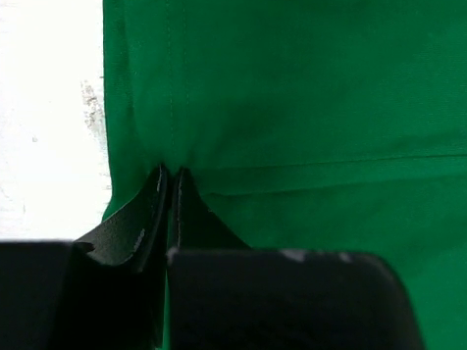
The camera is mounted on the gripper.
- Gripper needs to go left or right to reach the green cloth at <303, 40>?
a: left
b: right
- b: right
